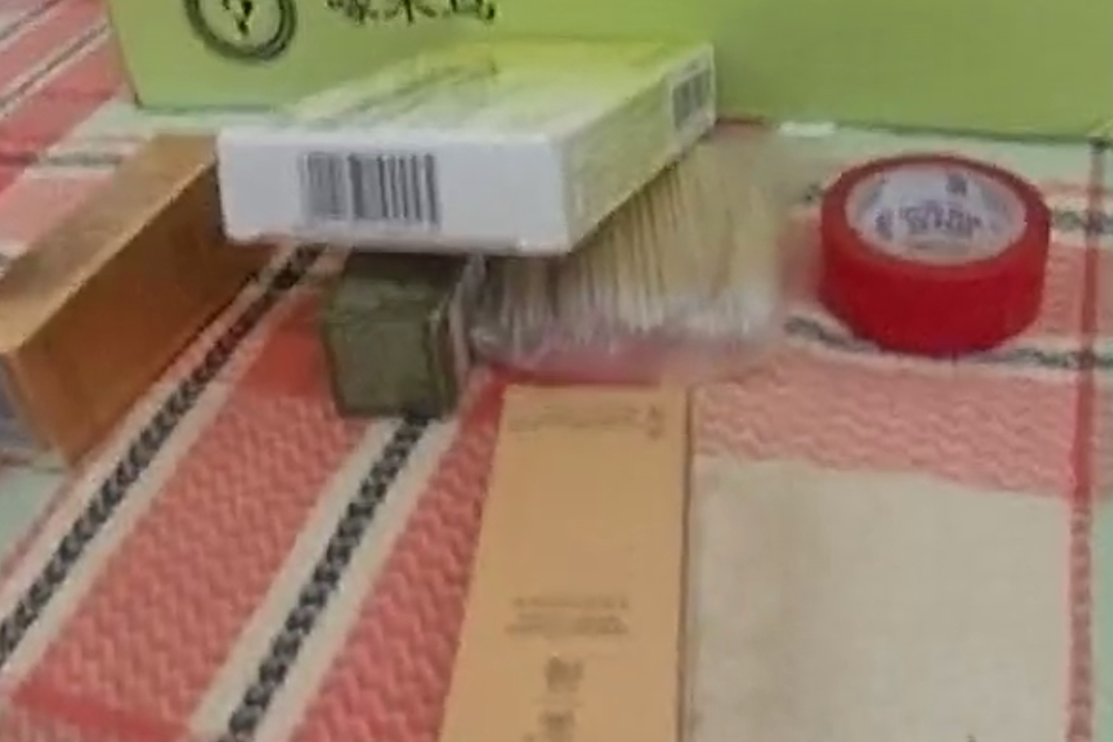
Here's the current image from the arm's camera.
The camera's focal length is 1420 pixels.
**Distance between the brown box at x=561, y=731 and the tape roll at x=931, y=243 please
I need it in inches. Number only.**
5.5

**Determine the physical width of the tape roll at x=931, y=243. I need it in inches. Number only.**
1.7

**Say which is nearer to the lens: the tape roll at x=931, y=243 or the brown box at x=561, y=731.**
brown box

